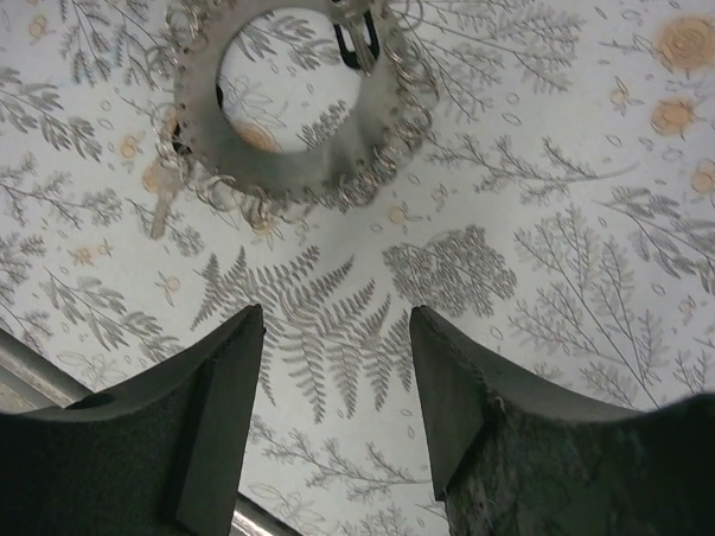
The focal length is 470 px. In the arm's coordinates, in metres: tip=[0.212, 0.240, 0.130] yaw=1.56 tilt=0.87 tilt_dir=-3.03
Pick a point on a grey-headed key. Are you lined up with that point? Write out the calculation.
Grey-headed key: pixel (167, 180)
Going straight down, the gripper lands at: (370, 285)
Gap right in the image ≈ -0.125 m
Gap up in the image ≈ 0.064 m
Image right, in the arm's axes = (cos(yaw), sin(yaw)) = (cos(1.56), sin(1.56)) = (0.011, 1.000)
Image up, in the arm's axes = (-sin(yaw), cos(yaw)) = (-1.000, 0.011)
Move = gap right × image right + gap up × image up = -0.125 × (0.011, 1.000) + 0.064 × (-1.000, 0.011) = (-0.065, -0.124) m
Target = tip + move = (0.212, 0.240) + (-0.065, -0.124) = (0.147, 0.116) m
Length of the move = √((-0.065)² + (-0.124)²) = 0.140 m
Lined up (within 0.02 m)? 0.140 ≥ 0.02, so no
